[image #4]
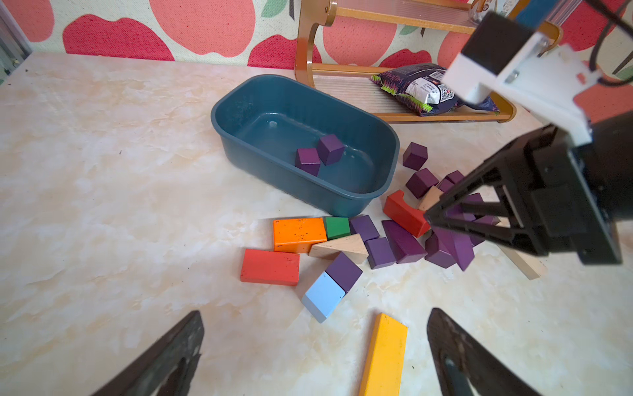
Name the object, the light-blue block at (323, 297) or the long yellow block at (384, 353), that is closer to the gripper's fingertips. light-blue block
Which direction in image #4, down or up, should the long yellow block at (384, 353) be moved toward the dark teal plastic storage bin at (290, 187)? up
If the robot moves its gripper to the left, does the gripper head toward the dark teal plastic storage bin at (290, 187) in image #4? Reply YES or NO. YES
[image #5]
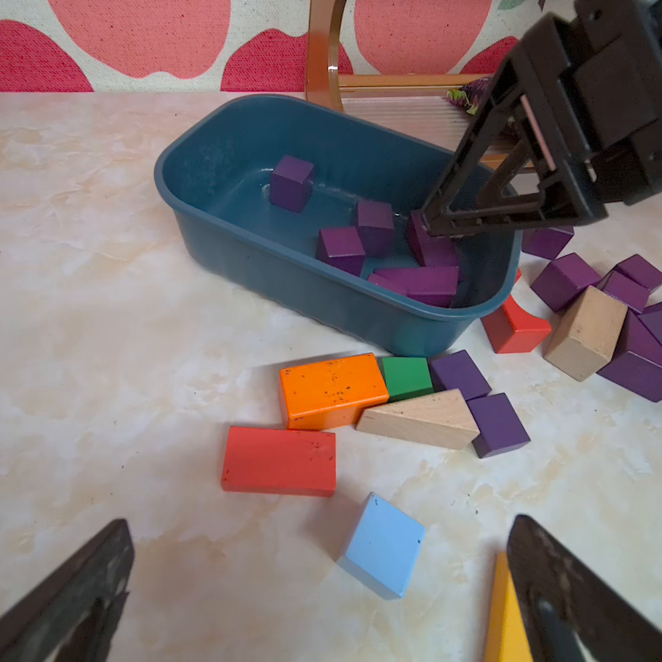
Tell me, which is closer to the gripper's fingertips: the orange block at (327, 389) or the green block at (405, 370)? orange block
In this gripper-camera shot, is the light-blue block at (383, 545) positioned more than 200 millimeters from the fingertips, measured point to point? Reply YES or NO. NO
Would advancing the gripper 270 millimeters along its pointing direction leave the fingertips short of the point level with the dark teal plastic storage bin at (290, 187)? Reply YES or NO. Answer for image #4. NO
